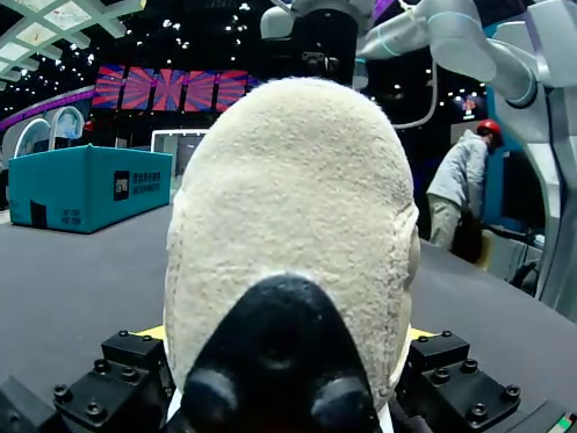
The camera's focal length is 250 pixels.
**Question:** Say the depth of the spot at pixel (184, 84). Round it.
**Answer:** The spot at pixel (184, 84) appears at a camera distance of 4.5 meters.

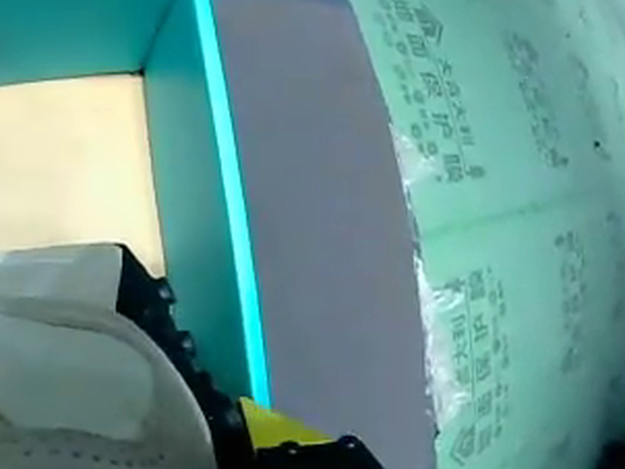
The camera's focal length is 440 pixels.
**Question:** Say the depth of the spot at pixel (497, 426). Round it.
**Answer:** The spot at pixel (497, 426) appears at a camera distance of 1.7 meters.

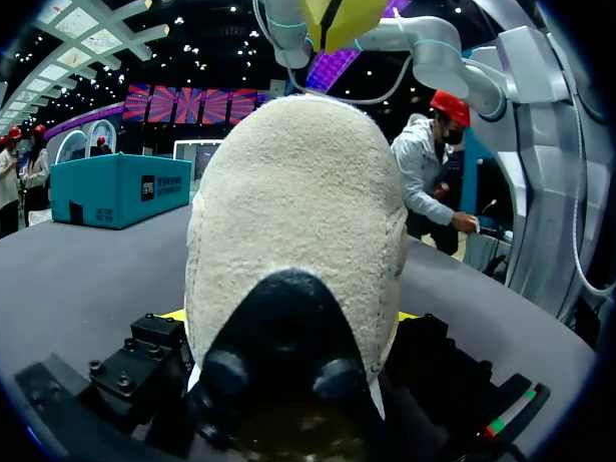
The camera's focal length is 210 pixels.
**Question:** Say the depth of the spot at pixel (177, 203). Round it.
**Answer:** The spot at pixel (177, 203) appears at a camera distance of 0.5 meters.

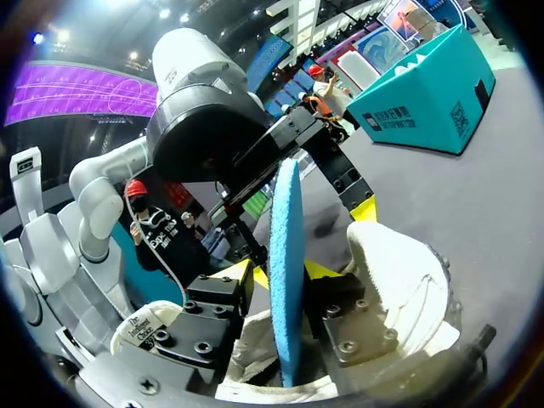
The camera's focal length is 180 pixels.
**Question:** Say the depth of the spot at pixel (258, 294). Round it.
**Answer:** The spot at pixel (258, 294) appears at a camera distance of 0.3 meters.

